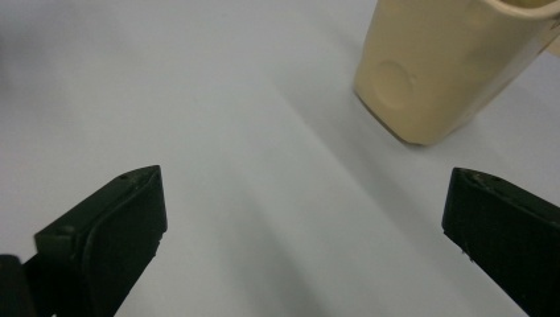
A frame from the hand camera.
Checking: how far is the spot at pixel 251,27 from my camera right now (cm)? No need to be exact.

28

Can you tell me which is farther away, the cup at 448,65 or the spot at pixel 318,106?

spot at pixel 318,106

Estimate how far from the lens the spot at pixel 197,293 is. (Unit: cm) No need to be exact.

16

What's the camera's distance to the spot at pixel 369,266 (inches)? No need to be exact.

7

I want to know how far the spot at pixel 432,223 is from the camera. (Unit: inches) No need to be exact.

7

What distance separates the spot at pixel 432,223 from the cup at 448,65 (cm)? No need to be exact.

10

